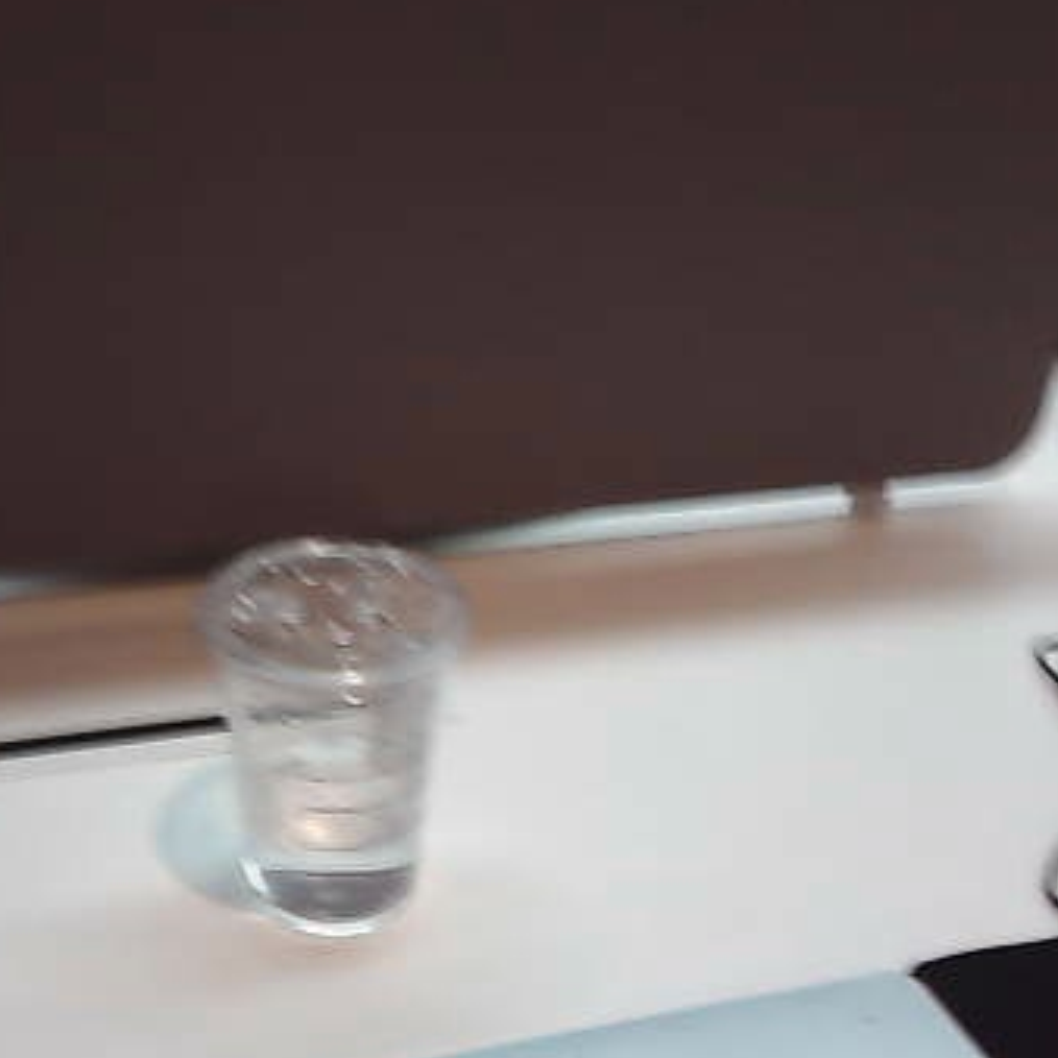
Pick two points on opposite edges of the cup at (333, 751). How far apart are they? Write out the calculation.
Physical size ~ 14.6 cm
Endpoints: (333, 539), (333, 934)
Size in pixels = 934 - 539 = 395 px
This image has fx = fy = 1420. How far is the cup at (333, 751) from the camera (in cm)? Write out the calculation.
Depth = focal length * physical size / size in pixels = 1420 * 14.6 / 395 = 52.5 cm
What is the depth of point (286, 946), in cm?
52.2
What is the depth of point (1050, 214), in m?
0.773
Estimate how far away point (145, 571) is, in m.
0.765
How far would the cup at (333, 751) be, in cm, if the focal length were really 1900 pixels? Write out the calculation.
Depth = focal length * physical size / size in pixels = 1900 * 14.6 / 395 = 70.2 cm
